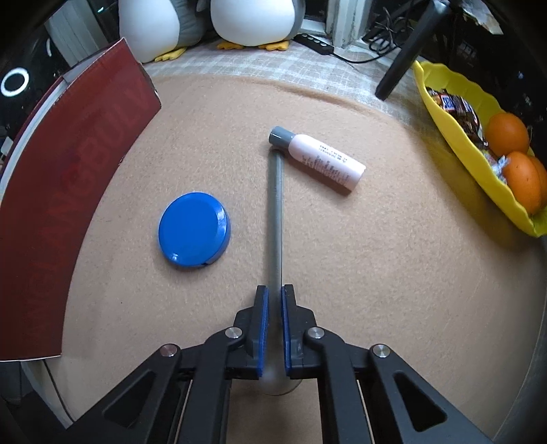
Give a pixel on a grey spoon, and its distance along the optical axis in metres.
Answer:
[275, 205], 0.141 metres

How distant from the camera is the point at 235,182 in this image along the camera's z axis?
147 mm

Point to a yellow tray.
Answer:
(458, 137)

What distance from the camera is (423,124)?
0.160 meters

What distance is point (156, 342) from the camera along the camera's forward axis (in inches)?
4.74

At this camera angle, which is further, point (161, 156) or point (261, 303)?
point (161, 156)

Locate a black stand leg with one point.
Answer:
(407, 55)

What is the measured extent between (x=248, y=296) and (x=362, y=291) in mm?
73

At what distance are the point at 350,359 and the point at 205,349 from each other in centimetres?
5.4

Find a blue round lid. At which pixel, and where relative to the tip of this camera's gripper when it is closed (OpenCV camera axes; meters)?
(193, 236), offset (-0.051, -0.037, -0.004)

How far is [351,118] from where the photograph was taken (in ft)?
0.526

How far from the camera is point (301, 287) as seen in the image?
0.127 meters

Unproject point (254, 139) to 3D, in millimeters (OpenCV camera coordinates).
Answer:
(-16, -78, 156)

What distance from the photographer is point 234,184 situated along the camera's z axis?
0.147 metres

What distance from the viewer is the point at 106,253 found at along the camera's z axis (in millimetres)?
138

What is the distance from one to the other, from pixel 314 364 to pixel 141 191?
174 millimetres

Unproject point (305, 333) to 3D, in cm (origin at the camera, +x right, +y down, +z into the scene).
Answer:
(1.2, 3.9, 7.9)

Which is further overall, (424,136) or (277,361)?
(424,136)

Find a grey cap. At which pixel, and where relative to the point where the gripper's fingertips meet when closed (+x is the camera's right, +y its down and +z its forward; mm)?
(280, 137), offset (3, -108, 10)

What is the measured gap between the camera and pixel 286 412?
10.6cm

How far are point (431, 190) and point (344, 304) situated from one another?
0.403ft

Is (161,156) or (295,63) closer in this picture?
(161,156)
